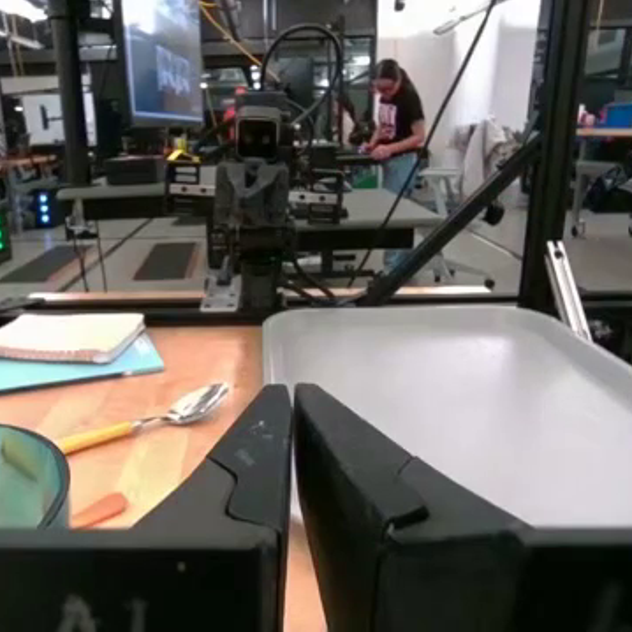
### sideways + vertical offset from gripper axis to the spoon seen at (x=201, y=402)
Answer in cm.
Left 4.6 cm, down 19.5 cm

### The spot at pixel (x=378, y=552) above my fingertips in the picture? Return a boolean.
False

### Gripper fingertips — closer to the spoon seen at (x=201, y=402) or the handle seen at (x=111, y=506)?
The handle

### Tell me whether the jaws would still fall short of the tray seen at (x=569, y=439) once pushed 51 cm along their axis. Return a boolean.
False

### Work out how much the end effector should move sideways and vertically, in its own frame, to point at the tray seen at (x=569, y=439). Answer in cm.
Right 25.7 cm, down 19.2 cm

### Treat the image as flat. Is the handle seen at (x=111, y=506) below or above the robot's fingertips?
Below

